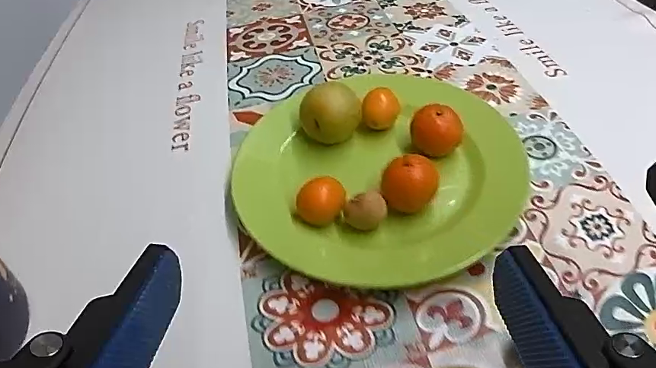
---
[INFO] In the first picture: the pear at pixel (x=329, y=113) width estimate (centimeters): 4.9
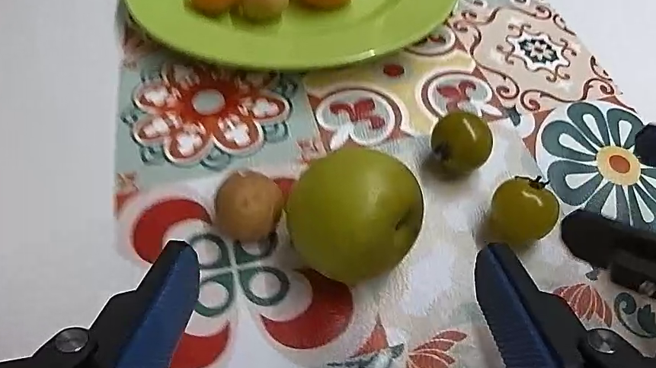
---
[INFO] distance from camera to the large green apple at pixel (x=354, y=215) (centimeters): 14.6
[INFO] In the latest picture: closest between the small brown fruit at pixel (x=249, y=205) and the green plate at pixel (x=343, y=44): small brown fruit
